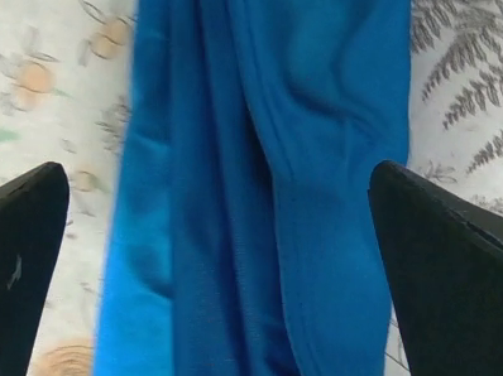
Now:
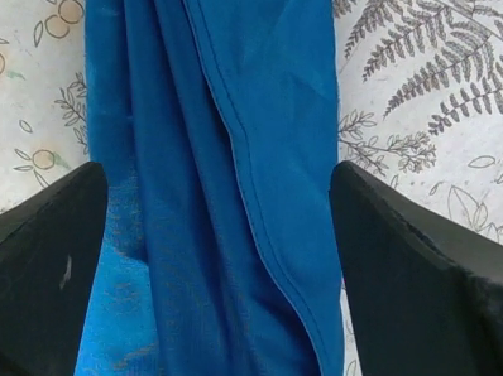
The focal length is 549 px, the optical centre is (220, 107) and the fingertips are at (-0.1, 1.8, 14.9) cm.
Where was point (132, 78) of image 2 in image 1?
[171, 105]
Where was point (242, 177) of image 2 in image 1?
[281, 225]
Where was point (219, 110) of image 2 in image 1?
[262, 146]
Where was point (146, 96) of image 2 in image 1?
[184, 124]
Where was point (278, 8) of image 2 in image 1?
[342, 37]
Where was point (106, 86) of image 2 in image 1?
[143, 115]
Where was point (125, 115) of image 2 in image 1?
[161, 142]
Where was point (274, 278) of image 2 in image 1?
[295, 347]
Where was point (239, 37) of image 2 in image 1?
[293, 67]
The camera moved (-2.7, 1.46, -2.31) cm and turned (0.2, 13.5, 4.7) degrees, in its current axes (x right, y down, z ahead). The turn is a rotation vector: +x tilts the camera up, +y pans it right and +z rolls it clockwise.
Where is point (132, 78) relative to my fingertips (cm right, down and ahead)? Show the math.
Same point in image 1: (171, 105)
Lens distortion: small
With the camera's turn undone = (171, 105) rotated by (-0.2, -13.5, -4.7) degrees = (35, 117)
Disparity in x = 35 - 132 = -97 px
Pixels from centre = 35 - 220 = -185 px
Depth = (focal length × move right - pixels from centre × move ahead) / disparity = (549 × (-2.7) - (-185) × (-2.31)) / (-97) = (-1482.3 - 427.35) / (-97) = -1909.65 / (-97) = 19.7 cm
Right of the camera = (x - centre x) × depth / focal length = (132 - 220) × 19.7 / 549 = -3.2 cm
Down from the camera = (y - centre y) × depth / focal length = (78 - 107) × 19.7 / 549 = -1.0 cm
Offset = (right, down, depth) - fingertips = (-3.2, -1.0, 19.7) - (-0.1, 1.8, 14.9) = (-3.1, -2.8, 4.8) cm
Between the fingers? no
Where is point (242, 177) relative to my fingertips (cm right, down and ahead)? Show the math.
Same point in image 1: (281, 225)
Lens distortion: small
With the camera's turn undone = (281, 225) rotated by (-0.2, -13.5, -4.7) degrees = (161, 227)
Disparity in x = 161 - 242 = -81 px
Pixels from centre = 161 - 220 = -59 px
Depth = (focal length × move right - pixels from centre × move ahead) / disparity = (549 × (-2.7) - (-59) × (-2.31)) / (-81) = (-1482.3 - 136.29) / (-81) = -1618.59 / (-81) = 20.0 cm
Right of the camera = (x - centre x) × depth / focal length = (242 - 220) × 20.0 / 549 = 0.8 cm
Down from the camera = (y - centre y) × depth / focal length = (177 - 107) × 20.0 / 549 = 2.6 cm
Offset = (right, down, depth) - fingertips = (0.8, 2.6, 20.0) - (-0.1, 1.8, 14.9) = (0.9, 0.8, 5.1) cm
Between the fingers? no
